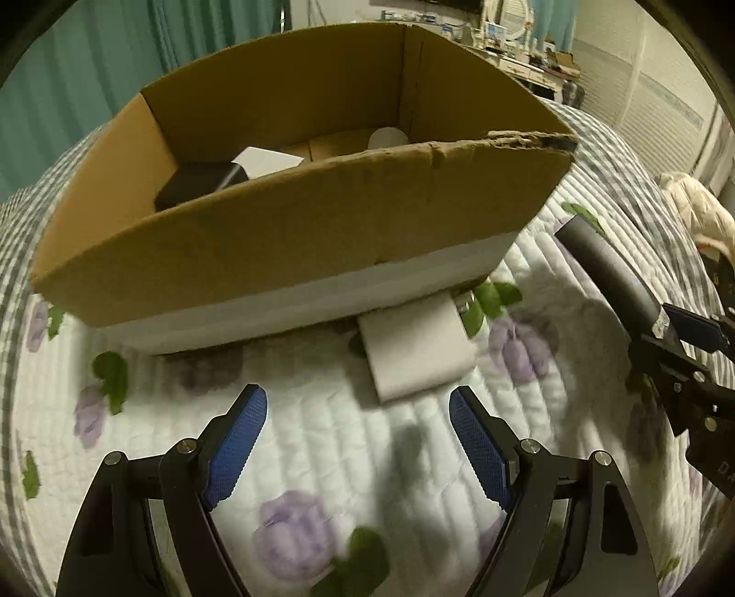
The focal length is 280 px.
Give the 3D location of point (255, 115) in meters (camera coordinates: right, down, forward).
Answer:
(-0.081, -0.159, 0.174)

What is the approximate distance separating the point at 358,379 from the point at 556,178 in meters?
0.130

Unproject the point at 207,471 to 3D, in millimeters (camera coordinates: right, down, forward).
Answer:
(-41, 43, 61)

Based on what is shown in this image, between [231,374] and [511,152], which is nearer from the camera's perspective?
[511,152]

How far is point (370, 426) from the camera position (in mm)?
131

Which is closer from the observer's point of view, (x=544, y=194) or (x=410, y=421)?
(x=544, y=194)

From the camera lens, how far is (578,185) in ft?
0.605

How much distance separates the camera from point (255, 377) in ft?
0.455

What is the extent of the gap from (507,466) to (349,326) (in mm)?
107

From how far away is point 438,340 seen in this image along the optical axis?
0.132 m

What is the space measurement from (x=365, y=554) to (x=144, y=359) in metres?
0.164

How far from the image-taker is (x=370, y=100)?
187 millimetres

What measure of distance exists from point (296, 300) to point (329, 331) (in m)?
0.045

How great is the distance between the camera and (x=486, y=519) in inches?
4.16

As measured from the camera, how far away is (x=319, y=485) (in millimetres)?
116

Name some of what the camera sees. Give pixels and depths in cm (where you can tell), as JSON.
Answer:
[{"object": "black block", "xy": [201, 185], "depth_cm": 14.6}, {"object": "white box", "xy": [269, 160], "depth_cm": 17.5}, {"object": "black bottle", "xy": [606, 271]}, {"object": "flat white pack", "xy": [415, 351], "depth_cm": 13.1}]

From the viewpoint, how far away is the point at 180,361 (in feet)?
0.455

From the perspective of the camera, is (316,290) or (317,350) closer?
(316,290)
